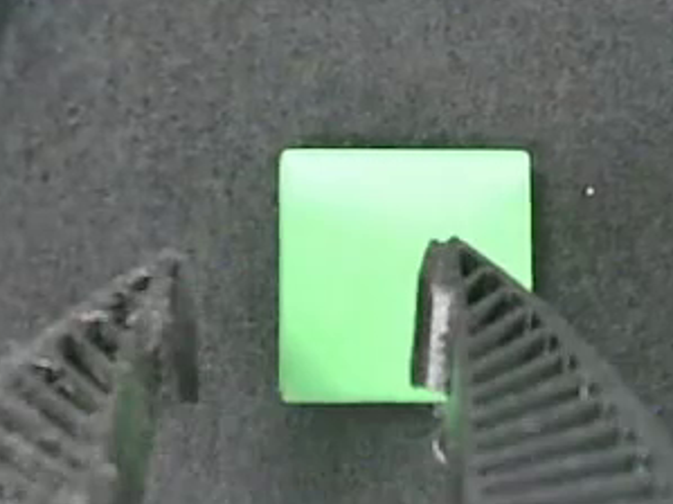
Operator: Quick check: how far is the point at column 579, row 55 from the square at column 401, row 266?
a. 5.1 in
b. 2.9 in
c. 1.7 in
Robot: c.
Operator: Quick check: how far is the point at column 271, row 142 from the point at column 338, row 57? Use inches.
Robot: 0.6 in.
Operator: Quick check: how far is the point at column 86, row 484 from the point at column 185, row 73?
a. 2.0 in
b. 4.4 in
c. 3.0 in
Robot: c.
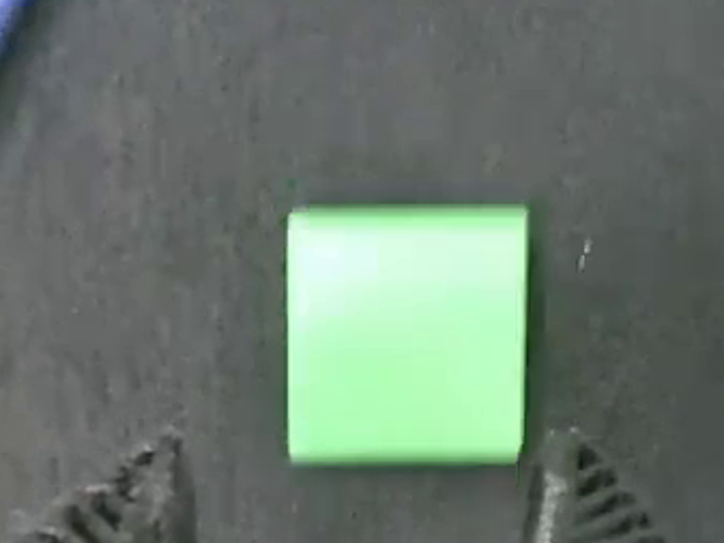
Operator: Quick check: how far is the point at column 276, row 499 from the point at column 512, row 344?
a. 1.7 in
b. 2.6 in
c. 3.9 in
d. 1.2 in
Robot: a.
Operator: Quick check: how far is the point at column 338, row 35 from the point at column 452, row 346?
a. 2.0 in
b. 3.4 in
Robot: a.
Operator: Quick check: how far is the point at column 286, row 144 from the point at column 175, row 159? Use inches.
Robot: 0.7 in.
